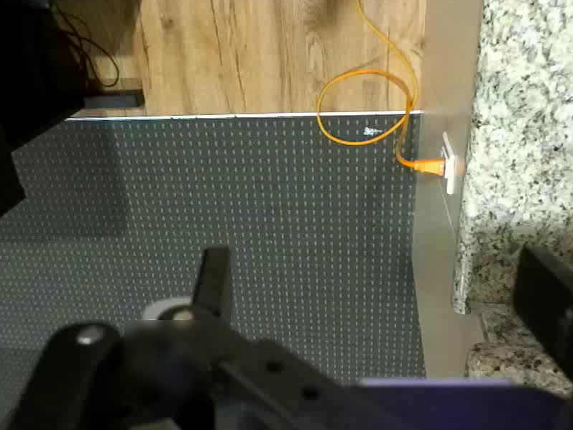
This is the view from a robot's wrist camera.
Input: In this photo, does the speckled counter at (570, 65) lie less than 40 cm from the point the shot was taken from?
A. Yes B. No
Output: B
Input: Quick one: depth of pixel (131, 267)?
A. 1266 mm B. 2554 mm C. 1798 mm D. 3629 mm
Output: C
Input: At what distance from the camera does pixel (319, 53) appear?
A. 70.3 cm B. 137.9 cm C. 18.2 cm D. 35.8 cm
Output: B
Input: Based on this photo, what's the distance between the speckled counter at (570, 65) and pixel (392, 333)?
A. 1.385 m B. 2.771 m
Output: A
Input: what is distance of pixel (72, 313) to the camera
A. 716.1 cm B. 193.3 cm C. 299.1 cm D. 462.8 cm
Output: B
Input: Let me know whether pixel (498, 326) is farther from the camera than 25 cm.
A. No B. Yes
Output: B
